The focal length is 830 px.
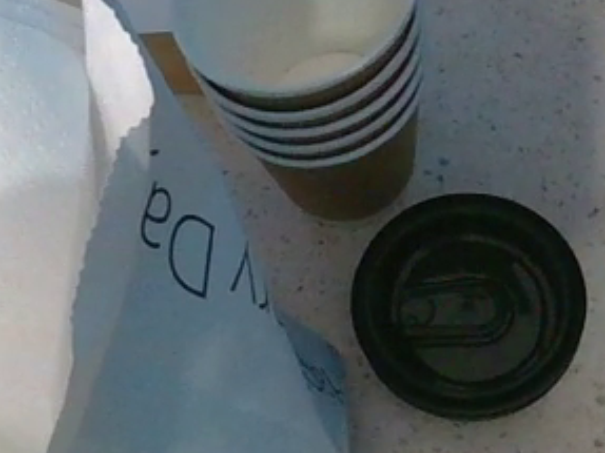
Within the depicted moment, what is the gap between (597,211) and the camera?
382 mm

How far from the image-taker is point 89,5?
142 mm

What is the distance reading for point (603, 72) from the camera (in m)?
0.410

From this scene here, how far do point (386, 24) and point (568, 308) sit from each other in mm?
130

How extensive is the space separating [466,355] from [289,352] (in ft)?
0.434

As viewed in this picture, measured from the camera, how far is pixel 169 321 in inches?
6.87

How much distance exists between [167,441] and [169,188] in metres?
0.054

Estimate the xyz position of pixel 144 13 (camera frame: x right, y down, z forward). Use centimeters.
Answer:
(-9.0, -12.1, 46.2)

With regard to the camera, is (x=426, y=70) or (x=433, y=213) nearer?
(x=433, y=213)

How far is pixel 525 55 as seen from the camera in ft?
1.384

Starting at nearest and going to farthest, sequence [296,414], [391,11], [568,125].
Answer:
[296,414]
[391,11]
[568,125]

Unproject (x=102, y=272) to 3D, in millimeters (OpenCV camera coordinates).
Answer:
(-32, 8, 132)

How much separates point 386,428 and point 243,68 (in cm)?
16.5

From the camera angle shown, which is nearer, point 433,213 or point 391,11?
point 391,11

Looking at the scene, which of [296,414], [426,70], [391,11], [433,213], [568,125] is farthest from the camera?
[426,70]

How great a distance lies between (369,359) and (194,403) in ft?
0.551

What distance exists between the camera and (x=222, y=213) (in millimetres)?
205

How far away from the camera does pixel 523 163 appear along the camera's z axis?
1.306 ft

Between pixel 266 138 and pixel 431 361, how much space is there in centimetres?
11.6

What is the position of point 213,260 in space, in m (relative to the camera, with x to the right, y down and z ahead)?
(-0.021, 0.008, 0.197)

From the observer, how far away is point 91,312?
129mm

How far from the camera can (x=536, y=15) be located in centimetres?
43.0
